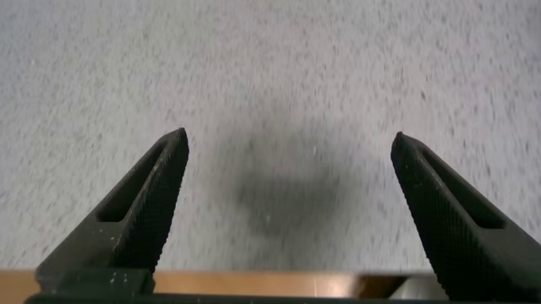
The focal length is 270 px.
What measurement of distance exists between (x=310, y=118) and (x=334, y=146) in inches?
1.47

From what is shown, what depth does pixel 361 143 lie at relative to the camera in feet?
0.845

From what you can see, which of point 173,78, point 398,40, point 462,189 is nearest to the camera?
point 462,189

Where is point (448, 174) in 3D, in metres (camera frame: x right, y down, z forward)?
(0.063, 0.008, 0.093)

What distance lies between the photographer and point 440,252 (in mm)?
86

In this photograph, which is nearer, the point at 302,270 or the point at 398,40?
the point at 302,270

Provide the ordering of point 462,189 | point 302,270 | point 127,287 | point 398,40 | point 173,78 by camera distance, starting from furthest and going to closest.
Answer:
point 173,78 → point 398,40 → point 302,270 → point 462,189 → point 127,287

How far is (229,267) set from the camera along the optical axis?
0.247m

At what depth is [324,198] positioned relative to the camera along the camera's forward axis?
9.81 inches

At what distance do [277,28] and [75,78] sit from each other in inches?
10.69

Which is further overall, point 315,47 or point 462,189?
point 315,47

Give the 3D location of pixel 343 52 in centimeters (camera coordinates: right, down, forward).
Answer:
(8.4, -10.5, 29.1)

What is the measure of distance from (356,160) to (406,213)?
0.199 ft

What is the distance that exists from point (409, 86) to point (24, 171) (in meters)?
0.444

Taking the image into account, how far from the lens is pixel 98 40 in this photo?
37.0 cm

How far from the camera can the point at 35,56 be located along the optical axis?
0.384m

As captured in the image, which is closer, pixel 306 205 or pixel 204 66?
pixel 306 205

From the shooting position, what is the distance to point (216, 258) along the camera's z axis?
25.1cm

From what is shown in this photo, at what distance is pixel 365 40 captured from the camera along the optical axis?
11.41 inches

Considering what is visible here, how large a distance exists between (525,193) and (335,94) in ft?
0.583

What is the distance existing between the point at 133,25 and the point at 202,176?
24.2cm

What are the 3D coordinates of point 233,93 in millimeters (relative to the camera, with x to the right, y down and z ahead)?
(-35, -64, 302)

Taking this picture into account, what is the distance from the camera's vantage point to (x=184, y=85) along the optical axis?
12.52 inches
